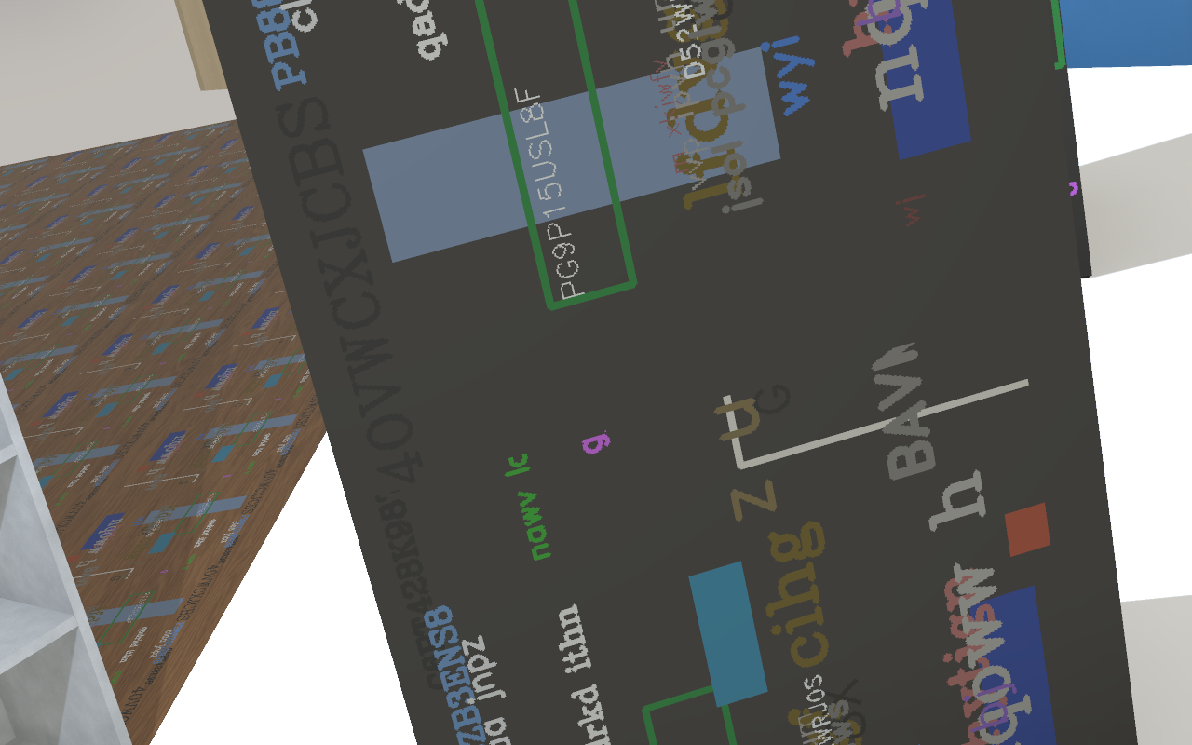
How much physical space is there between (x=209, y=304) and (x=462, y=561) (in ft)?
10.427

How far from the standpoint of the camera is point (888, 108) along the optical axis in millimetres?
213

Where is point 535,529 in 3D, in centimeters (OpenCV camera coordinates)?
(-0.8, 2.0, 21.9)

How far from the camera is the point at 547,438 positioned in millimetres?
216

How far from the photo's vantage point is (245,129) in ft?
0.645

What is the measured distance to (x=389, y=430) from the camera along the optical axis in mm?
211

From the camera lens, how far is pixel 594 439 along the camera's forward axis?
0.217m

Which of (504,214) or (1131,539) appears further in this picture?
(1131,539)

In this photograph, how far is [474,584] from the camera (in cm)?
21.9

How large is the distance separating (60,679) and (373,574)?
161.7cm

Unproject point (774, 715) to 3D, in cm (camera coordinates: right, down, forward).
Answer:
(2.4, 4.6, 23.5)

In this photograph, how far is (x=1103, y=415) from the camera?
1.237ft

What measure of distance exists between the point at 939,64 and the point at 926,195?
0.052 feet

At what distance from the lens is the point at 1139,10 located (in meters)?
0.639

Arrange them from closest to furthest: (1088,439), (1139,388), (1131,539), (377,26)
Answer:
(377,26)
(1088,439)
(1131,539)
(1139,388)

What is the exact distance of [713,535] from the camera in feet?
0.737

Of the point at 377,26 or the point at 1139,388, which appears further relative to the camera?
the point at 1139,388

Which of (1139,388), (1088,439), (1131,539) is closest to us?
(1088,439)

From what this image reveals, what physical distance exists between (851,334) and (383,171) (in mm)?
62

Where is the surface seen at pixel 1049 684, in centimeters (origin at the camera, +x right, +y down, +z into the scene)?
(6.3, 4.3, 24.3)

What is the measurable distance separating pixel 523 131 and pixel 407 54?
16 mm

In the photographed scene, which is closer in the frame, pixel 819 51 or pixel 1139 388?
pixel 819 51

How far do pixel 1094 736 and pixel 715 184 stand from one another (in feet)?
0.326
